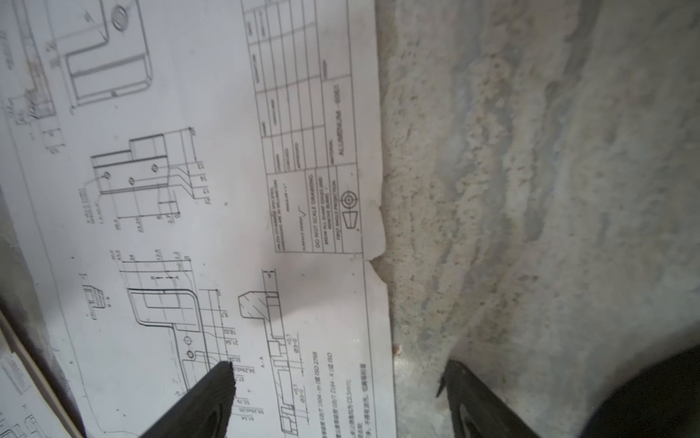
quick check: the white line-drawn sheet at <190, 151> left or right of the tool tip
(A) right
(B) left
B

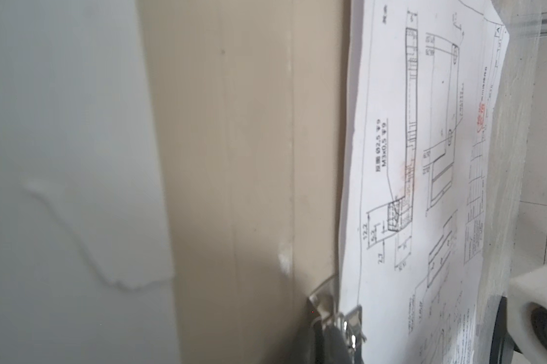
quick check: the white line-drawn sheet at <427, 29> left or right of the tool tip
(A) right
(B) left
A

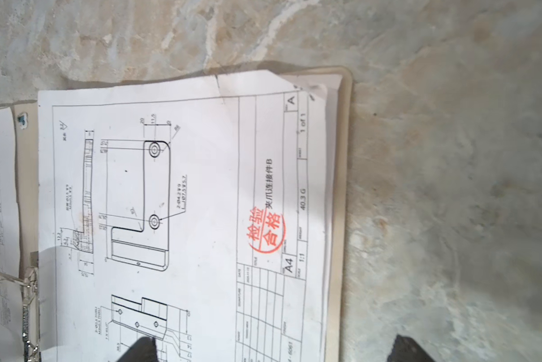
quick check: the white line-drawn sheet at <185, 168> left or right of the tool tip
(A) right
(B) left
B

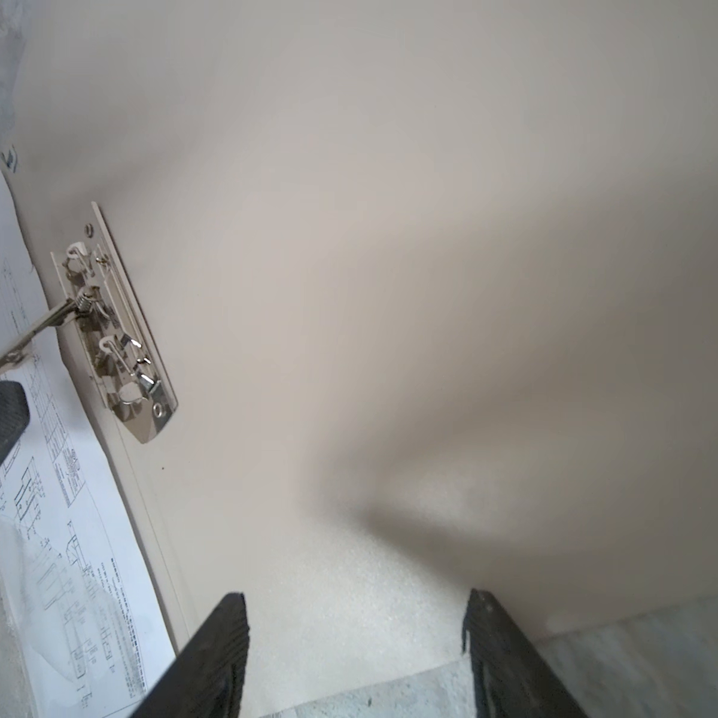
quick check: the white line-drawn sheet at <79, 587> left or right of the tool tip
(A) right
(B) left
B

